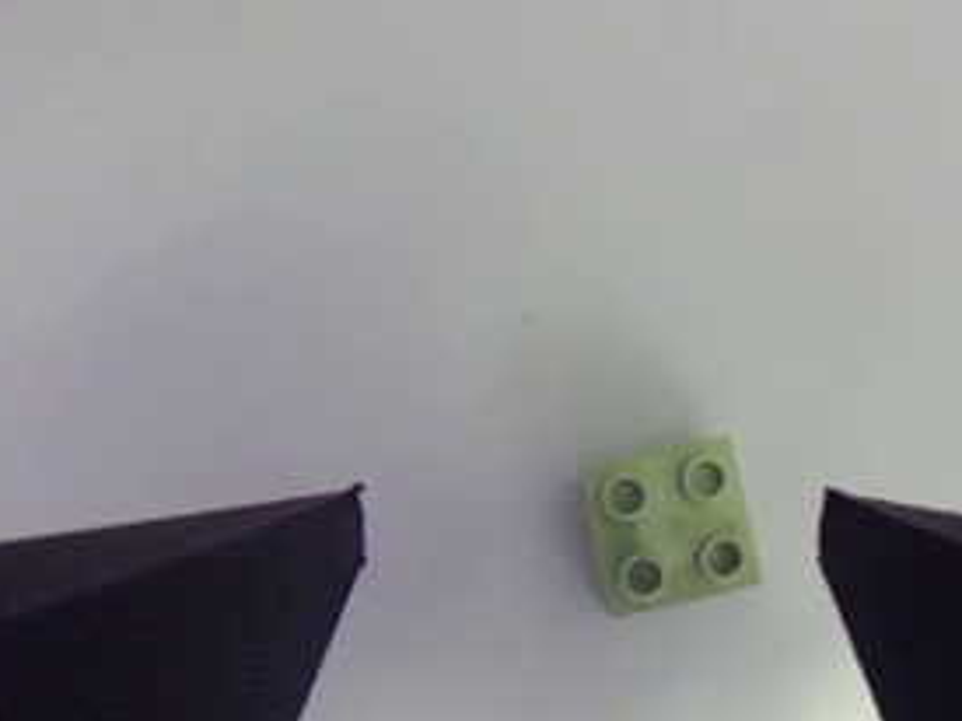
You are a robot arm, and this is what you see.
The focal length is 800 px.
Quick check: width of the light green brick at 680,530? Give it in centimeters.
about 3.2 cm
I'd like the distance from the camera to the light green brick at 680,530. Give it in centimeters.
about 15.5 cm
